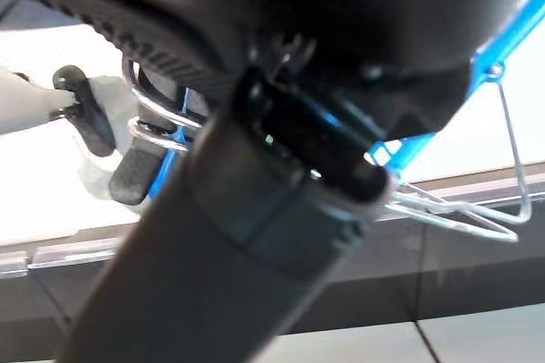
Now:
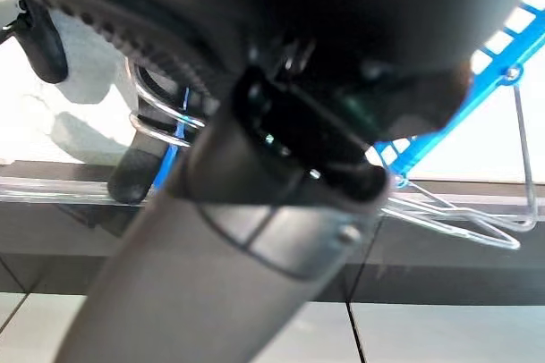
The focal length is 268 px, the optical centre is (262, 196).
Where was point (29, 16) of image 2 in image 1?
[82, 106]
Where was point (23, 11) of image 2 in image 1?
[78, 102]
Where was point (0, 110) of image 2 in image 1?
[65, 188]
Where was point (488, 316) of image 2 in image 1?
out of view
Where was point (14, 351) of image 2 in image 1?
out of view
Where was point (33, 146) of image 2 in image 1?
[93, 214]
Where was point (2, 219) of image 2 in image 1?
[71, 282]
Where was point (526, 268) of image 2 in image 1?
out of view
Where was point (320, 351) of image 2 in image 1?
out of view
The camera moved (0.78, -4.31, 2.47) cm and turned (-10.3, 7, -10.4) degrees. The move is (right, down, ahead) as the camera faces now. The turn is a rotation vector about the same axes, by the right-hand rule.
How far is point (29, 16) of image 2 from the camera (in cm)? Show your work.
In image 1: (82, 106)
Lens distortion: too large to triangulate
Estimated depth ≈ 40.7 cm
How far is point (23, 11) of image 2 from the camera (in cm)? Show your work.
In image 1: (78, 102)
Lens distortion: too large to triangulate
Estimated depth ≈ 40.4 cm
